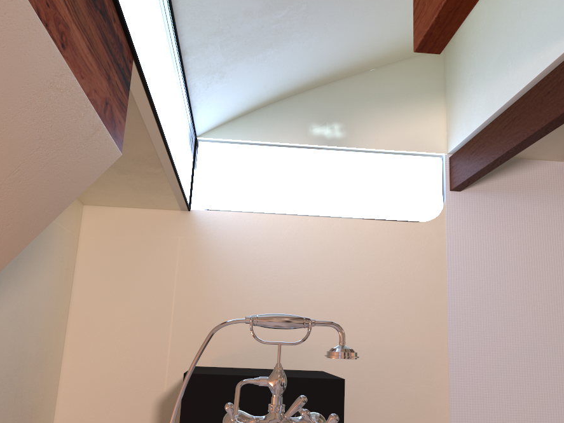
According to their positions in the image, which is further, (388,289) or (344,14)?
(388,289)

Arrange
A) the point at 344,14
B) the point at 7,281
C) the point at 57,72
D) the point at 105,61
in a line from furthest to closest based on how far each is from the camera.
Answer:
1. the point at 344,14
2. the point at 7,281
3. the point at 105,61
4. the point at 57,72

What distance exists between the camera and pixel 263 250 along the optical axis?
4.32m

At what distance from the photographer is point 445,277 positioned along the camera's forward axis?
4379mm

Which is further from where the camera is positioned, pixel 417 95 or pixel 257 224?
pixel 417 95

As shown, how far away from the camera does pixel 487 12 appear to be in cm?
412

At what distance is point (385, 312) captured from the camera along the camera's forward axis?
427cm

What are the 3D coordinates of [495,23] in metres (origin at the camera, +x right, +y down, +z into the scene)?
(1.48, -1.31, 3.97)

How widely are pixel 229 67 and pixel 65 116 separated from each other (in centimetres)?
238

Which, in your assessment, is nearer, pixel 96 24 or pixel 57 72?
pixel 57 72

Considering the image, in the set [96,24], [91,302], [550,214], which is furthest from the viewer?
[550,214]

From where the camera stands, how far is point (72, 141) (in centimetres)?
156

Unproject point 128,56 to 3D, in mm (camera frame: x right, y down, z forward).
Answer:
(-521, -525, 1931)

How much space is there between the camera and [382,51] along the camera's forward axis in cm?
456

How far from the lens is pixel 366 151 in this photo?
4630 millimetres

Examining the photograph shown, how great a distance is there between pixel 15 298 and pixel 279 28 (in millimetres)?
2219

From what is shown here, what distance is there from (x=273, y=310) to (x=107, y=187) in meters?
1.49

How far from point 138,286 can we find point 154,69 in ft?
6.50

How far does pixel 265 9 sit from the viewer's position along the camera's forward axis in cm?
327

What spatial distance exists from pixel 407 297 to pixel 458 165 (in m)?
1.11

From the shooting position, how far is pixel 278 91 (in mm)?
4496

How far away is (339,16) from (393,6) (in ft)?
1.43

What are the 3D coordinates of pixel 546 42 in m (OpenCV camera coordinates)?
(1.50, -0.96, 3.24)
